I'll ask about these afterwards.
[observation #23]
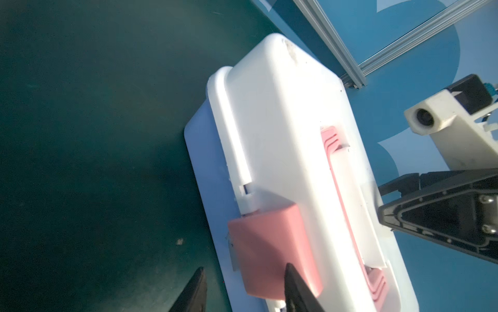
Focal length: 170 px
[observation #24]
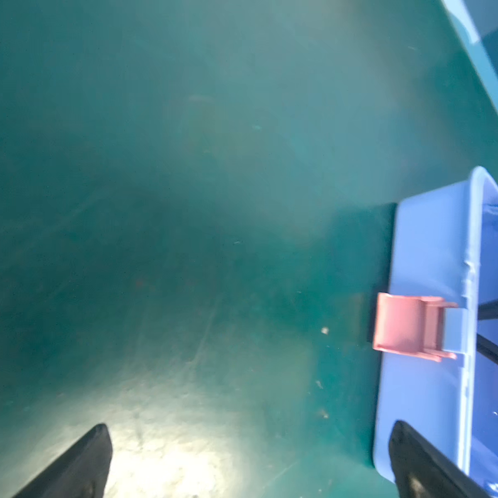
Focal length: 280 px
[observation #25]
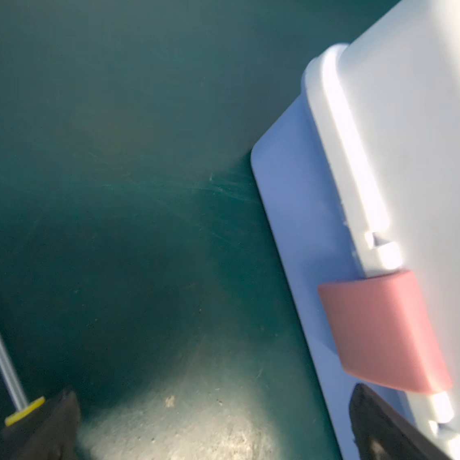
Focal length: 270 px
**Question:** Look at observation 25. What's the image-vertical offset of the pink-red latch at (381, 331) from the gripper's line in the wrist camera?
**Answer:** 0.3 centimeters up.

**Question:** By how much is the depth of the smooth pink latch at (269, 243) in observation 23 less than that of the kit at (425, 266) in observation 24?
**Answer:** 14.0 centimeters.

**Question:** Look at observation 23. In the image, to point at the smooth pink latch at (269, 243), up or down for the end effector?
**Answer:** Up.

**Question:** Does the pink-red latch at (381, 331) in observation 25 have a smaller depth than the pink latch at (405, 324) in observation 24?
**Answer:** Yes.

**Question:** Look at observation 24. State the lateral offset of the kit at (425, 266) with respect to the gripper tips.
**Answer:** 15.1 centimeters to the right.

